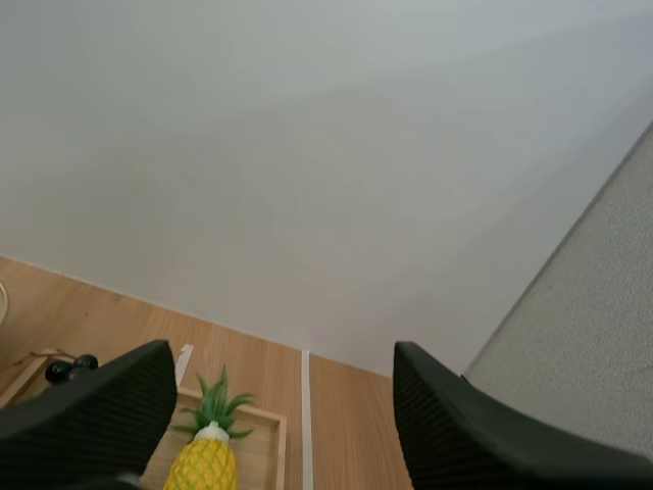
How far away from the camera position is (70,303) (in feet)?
1.61

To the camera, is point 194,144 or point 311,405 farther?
point 311,405

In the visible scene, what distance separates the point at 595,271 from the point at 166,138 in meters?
0.56

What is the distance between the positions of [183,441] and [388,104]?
16.65 inches

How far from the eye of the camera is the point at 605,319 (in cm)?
47.5

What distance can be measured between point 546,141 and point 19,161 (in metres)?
0.64

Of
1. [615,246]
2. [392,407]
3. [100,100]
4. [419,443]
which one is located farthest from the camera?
[392,407]

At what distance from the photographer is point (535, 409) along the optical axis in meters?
0.52

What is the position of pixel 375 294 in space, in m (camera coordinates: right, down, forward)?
(0.068, 0.066, 0.573)

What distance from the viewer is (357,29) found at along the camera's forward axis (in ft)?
1.37

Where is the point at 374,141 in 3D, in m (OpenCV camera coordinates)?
(0.055, -0.130, 0.476)

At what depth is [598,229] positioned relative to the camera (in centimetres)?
51.9

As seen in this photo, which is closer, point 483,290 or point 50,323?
point 50,323

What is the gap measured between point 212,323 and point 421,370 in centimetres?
51.9

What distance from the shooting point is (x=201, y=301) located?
1.829 feet

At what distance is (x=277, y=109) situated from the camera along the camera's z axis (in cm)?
45.2

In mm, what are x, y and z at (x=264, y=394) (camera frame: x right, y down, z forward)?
(-81, 183, 495)

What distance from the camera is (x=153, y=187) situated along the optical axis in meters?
0.48

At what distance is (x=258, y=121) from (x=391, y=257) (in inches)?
9.80

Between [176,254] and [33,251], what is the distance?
0.18 meters

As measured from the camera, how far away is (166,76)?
0.43 metres

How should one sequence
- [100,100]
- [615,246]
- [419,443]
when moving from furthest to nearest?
1. [615,246]
2. [100,100]
3. [419,443]

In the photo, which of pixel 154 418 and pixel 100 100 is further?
pixel 100 100
